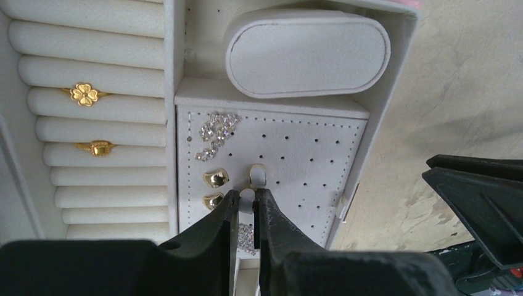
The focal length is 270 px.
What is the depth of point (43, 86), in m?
0.113
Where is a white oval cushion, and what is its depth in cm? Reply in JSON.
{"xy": [302, 52], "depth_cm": 10.9}
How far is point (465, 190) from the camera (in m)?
0.187
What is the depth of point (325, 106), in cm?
13.3
